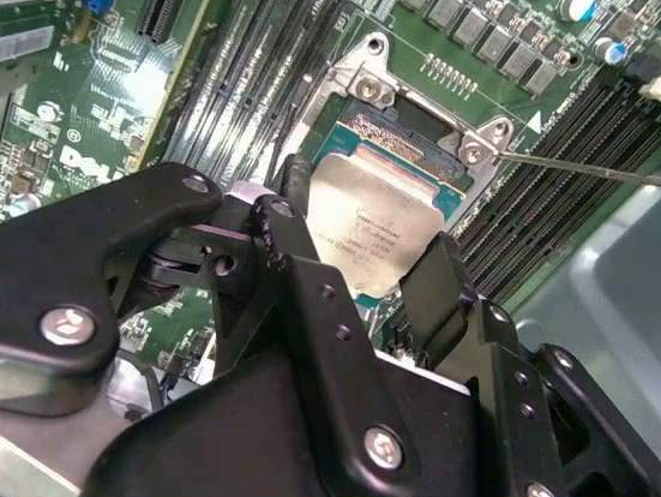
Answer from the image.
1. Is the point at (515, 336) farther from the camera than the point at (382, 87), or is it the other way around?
the point at (382, 87)
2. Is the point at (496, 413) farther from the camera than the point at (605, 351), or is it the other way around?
the point at (605, 351)
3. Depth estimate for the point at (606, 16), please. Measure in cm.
15.7 centimeters
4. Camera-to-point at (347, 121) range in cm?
17.4 centimeters
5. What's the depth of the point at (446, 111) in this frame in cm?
17.4 centimeters
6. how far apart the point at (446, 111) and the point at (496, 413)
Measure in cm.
12.3 centimeters
